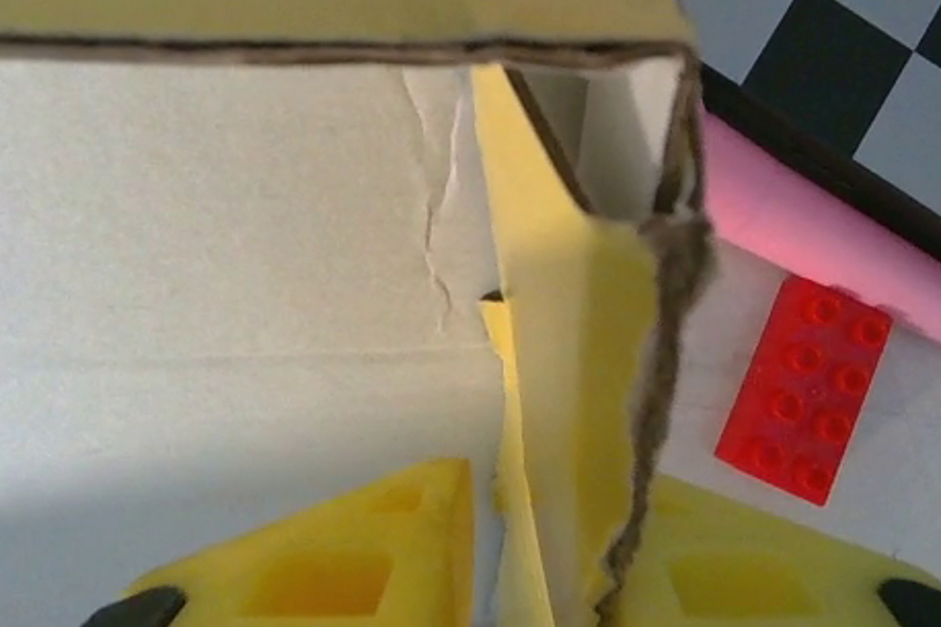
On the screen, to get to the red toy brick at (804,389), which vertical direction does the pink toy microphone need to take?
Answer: down
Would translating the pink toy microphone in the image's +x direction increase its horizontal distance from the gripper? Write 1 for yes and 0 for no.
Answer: 1
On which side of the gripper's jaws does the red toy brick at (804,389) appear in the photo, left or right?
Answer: right
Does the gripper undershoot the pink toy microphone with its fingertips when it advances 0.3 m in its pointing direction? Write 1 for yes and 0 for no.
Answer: 0
